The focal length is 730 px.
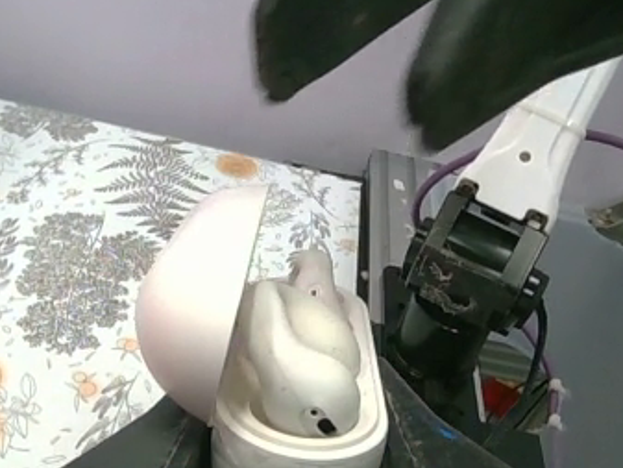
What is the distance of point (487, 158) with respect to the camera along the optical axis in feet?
1.49

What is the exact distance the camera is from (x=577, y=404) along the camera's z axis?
554 mm

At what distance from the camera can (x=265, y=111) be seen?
29.34 inches

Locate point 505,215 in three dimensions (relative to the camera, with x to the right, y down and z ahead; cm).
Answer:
(11.9, -1.1, 44.8)

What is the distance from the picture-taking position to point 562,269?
0.69m

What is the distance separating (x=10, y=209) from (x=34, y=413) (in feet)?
0.68

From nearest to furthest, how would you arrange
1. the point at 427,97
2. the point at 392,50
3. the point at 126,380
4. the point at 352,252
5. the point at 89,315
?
the point at 427,97 < the point at 126,380 < the point at 89,315 < the point at 352,252 < the point at 392,50

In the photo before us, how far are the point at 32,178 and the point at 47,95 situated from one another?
0.16 metres

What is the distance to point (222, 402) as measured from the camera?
0.09 m

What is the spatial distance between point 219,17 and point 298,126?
0.438ft

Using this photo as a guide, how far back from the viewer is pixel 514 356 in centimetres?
57.9

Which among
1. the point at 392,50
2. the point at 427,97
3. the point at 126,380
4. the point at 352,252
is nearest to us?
the point at 427,97

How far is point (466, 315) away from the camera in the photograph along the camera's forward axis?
0.46 metres

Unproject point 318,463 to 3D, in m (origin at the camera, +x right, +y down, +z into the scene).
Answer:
(0.001, 0.028, 0.088)

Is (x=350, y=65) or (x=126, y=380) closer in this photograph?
(x=126, y=380)

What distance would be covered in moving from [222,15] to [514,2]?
24.98 inches

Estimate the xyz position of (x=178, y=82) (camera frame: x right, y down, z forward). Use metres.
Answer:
(-0.132, -0.150, 0.731)

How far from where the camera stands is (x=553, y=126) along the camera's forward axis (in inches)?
17.45

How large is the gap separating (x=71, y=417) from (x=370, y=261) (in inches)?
11.25

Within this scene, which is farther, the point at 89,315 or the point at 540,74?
the point at 89,315

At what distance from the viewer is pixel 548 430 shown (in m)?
0.52

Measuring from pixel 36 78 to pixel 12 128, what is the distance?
89 mm

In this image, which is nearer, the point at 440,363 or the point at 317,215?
the point at 440,363
